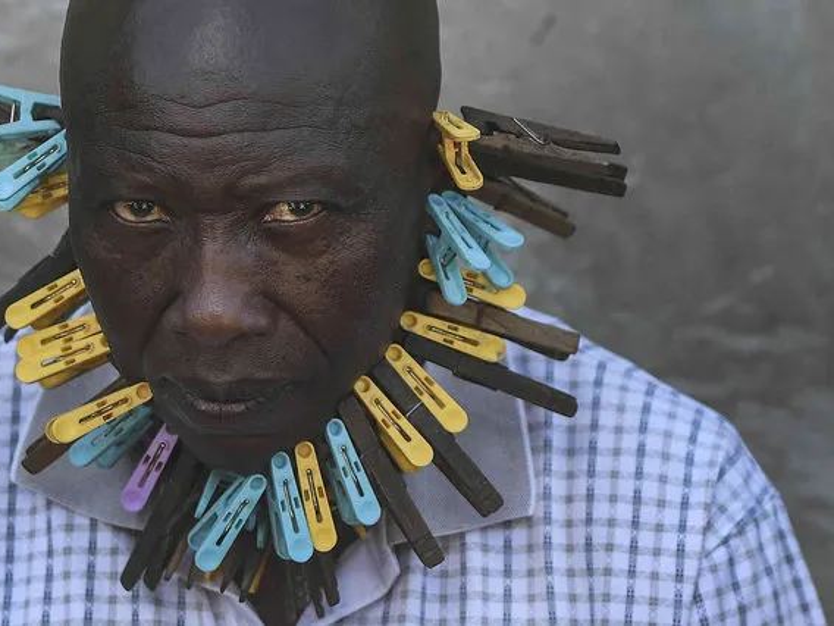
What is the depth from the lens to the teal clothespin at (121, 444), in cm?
105.9
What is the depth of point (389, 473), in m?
1.013
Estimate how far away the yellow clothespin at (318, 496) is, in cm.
101.5
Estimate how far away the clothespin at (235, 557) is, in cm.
105.0
